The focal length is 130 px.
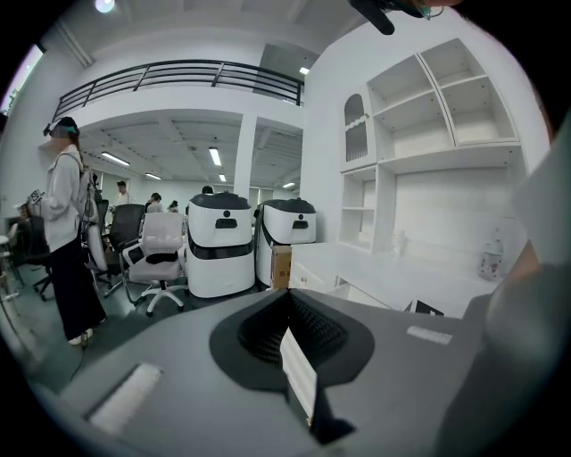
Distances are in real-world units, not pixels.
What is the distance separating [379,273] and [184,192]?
647.1 cm

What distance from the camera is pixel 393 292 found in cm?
30.0

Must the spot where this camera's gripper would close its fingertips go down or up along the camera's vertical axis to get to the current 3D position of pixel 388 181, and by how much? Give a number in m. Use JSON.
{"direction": "up", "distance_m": 0.315}

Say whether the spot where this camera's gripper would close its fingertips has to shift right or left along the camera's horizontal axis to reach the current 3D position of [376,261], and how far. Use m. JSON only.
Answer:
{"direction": "right", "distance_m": 0.412}

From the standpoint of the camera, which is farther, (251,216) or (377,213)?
(251,216)

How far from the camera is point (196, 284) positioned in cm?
90.4

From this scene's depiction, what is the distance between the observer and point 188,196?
15.764 ft

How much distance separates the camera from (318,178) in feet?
5.093

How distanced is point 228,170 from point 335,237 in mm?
4885

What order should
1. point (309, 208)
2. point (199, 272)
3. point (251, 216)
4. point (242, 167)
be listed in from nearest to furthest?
point (199, 272), point (251, 216), point (309, 208), point (242, 167)

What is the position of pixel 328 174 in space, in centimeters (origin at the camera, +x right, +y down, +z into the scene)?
(45.3, -55.9, 138.2)

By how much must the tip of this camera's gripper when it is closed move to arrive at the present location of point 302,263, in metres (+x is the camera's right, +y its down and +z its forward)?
(0.067, 0.144, 0.560)

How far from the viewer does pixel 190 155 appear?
3.149m

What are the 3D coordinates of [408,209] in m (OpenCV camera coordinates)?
(0.738, -0.099, 0.654)

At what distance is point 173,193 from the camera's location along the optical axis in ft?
14.752

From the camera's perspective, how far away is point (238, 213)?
1.020 m

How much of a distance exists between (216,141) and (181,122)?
91.4cm

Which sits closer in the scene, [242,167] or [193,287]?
[193,287]

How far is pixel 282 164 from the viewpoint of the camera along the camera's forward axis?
4.120 m

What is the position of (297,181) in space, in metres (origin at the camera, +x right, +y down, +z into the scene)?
(0.397, -1.715, 5.086)

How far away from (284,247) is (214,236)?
525 millimetres

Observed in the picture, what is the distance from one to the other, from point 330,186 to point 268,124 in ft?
4.839

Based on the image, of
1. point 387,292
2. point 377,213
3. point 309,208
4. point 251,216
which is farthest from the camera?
point 309,208

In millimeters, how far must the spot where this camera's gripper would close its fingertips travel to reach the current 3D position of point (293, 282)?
697

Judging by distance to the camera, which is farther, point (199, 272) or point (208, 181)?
point (208, 181)

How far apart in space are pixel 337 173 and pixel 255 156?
2740 millimetres

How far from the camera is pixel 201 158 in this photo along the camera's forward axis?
134.46 inches
